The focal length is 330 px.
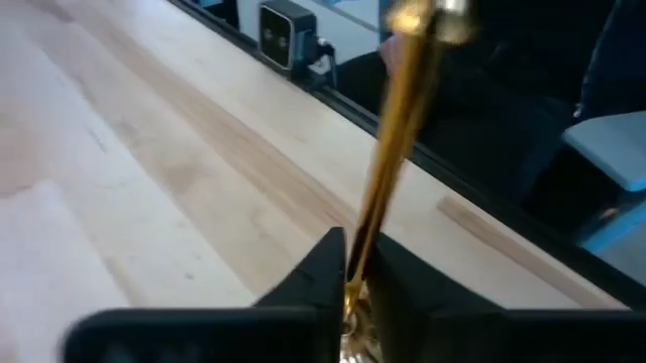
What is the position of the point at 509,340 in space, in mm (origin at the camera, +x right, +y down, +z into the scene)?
(21, 18, 37)

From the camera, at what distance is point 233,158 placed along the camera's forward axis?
25.5cm

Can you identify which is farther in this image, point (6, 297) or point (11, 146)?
point (11, 146)

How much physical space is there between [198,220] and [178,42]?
241mm

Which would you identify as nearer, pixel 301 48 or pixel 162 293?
pixel 162 293

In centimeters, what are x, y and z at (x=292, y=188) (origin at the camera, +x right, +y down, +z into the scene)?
(-2.6, 0.2, 24.4)

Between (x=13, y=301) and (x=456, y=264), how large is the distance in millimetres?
256

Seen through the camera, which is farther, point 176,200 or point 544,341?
point 176,200

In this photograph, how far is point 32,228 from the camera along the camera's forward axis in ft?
0.641

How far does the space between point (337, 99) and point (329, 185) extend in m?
0.111

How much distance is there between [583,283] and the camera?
0.727 feet

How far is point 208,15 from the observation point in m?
0.396

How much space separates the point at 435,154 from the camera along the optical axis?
0.284m

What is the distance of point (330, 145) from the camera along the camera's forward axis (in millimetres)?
280

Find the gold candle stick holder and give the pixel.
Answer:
[394,151]

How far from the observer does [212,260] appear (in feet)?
0.650

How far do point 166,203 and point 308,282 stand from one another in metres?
0.185

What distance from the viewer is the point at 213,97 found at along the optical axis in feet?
0.988
